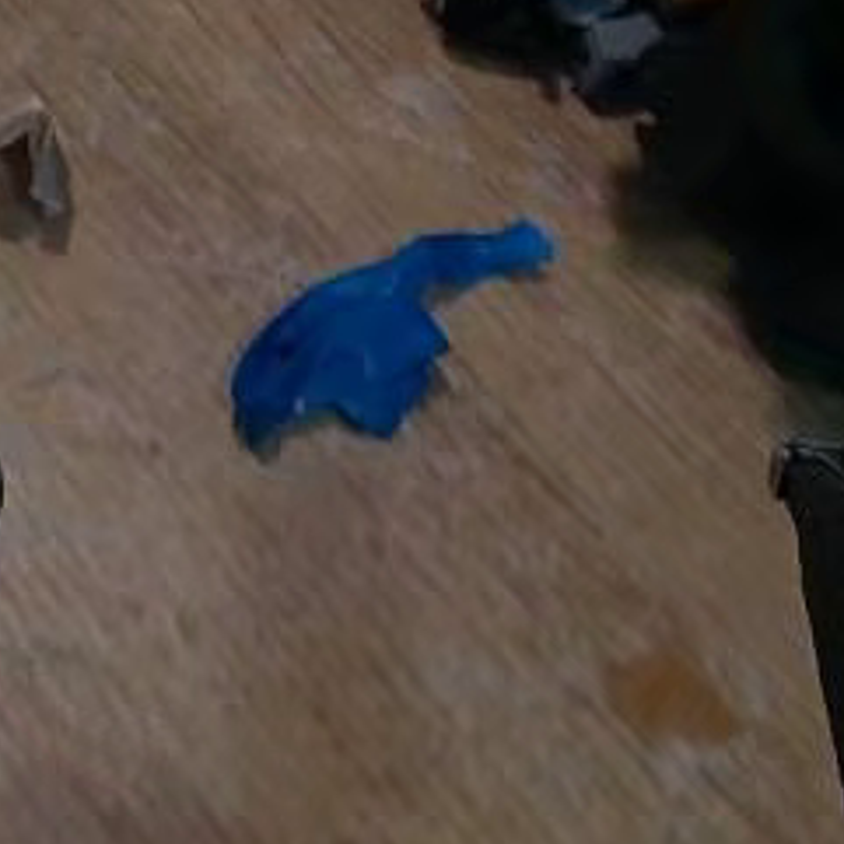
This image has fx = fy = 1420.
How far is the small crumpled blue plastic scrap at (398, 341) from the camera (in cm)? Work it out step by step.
True size ≈ 2.1 cm
Edge pixels: (332, 275), (436, 379)
Apparent size = √((436 − 332)² + (379 − 275)²) = 147 px
Depth = focal length × true size ÷ apparent size = 1420 × 2.1 ÷ 147 = 20.3 cm
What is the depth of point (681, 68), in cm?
22.2
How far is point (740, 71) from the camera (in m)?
0.21
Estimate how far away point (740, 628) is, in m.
0.18
